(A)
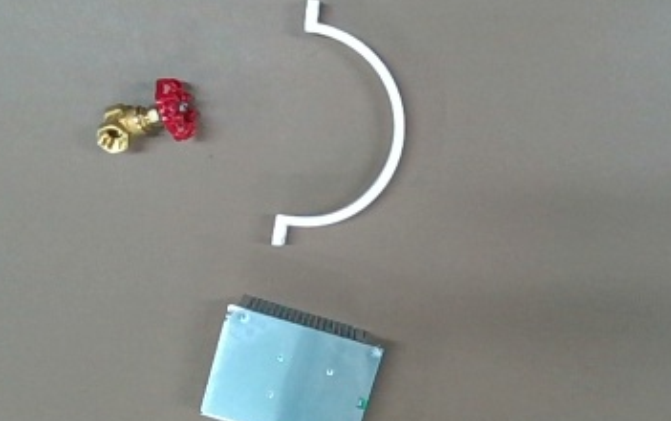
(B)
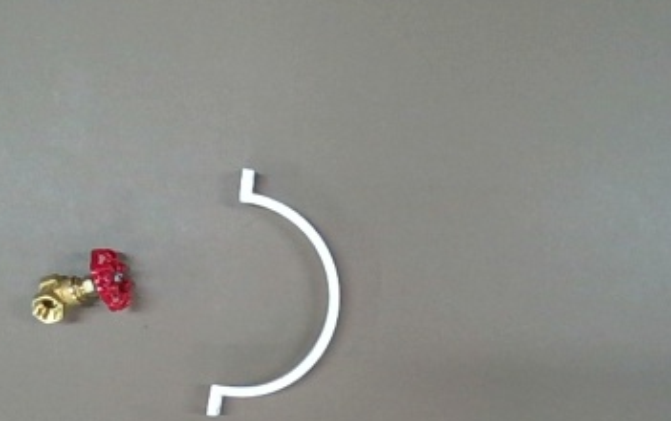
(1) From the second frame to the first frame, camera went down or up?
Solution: down
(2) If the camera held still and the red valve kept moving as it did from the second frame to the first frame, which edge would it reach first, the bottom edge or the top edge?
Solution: the top edge
